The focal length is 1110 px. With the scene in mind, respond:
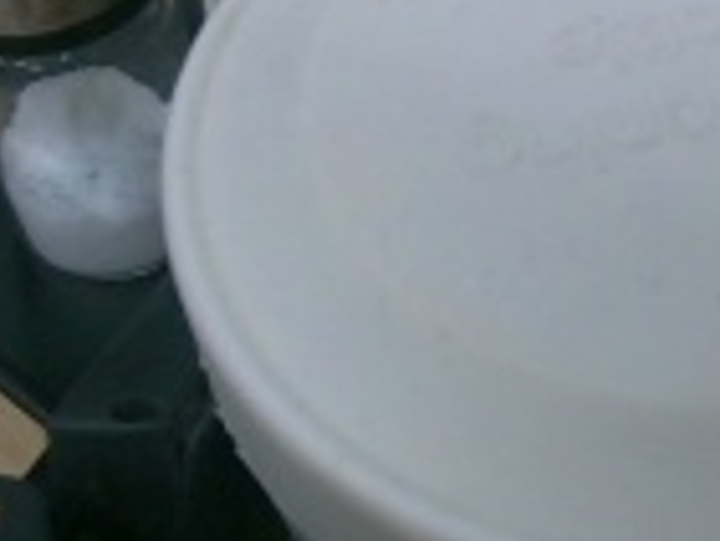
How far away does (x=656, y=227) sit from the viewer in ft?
0.18

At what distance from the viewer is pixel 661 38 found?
63 mm

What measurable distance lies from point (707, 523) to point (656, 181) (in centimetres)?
1.9

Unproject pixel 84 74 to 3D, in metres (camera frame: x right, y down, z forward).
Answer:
(-0.060, -0.044, 0.254)

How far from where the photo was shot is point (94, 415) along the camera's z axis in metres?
0.07

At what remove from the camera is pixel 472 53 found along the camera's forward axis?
64 millimetres

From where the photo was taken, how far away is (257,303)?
0.06 metres

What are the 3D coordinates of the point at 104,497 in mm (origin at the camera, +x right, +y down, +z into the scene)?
(-16, 15, 75)

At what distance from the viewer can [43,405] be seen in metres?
0.29

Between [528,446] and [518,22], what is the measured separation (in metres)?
0.03

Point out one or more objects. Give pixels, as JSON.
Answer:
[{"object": "jar", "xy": [691, 273]}]

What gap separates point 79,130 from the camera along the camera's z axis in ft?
0.88

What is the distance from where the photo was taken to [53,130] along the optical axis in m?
0.27
